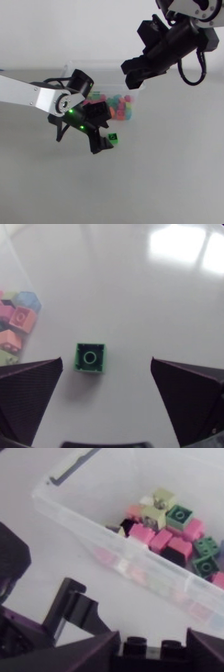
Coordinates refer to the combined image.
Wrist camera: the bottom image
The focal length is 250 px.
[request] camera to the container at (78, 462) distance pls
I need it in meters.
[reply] 0.311
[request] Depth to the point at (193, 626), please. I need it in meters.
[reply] 0.322
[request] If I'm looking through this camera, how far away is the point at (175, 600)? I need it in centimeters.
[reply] 34.4
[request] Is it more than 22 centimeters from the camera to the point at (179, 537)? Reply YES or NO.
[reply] YES.
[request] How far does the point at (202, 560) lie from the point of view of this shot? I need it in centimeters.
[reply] 34.0
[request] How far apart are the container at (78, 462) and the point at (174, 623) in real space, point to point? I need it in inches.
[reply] 10.0
